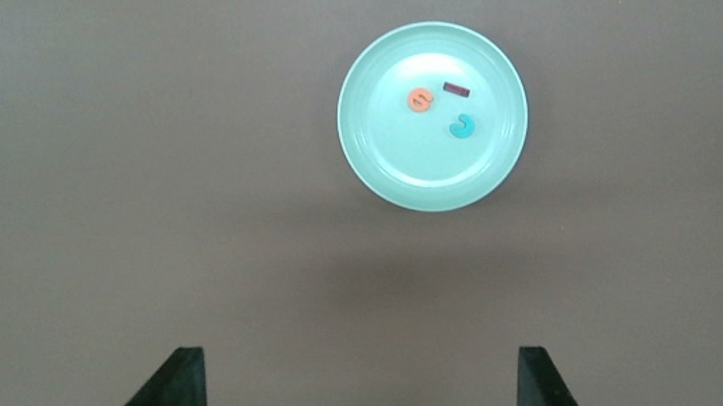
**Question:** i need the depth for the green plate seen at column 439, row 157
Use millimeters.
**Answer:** 576 mm.

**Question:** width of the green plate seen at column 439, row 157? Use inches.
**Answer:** 7.7 in.

